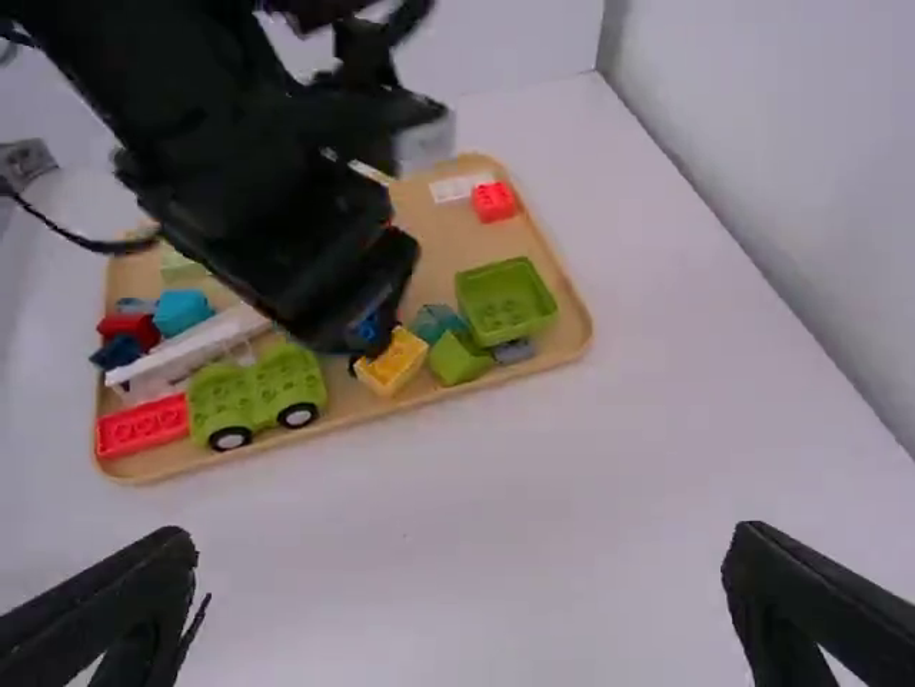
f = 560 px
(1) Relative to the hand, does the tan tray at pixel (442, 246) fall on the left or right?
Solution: Left
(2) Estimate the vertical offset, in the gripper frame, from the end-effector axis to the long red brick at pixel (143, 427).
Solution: 15.3 centimeters down
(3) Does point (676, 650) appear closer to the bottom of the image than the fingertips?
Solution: Yes
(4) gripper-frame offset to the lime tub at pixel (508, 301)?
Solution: 3.5 centimeters right, then 8.2 centimeters down, then 33.6 centimeters forward
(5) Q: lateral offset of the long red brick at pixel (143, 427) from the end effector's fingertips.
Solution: 23.0 centimeters left
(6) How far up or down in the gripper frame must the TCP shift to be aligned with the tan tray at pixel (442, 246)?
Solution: 6.6 centimeters down
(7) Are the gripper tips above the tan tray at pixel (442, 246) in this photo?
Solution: No
